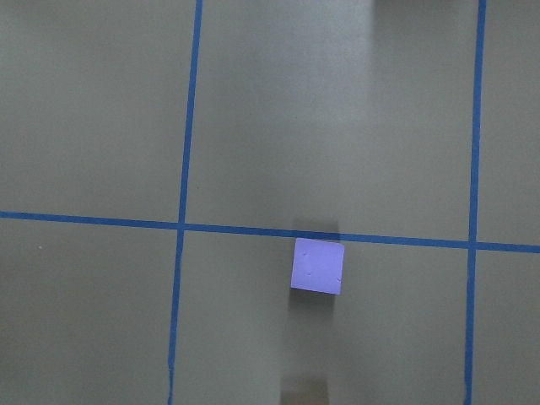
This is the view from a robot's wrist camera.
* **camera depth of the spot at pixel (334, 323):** 528 millimetres
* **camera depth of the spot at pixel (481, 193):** 521 millimetres
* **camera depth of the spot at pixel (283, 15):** 560 millimetres
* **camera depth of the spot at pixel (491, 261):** 514 millimetres
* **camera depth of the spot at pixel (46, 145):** 582 millimetres
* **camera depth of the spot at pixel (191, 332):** 545 millimetres
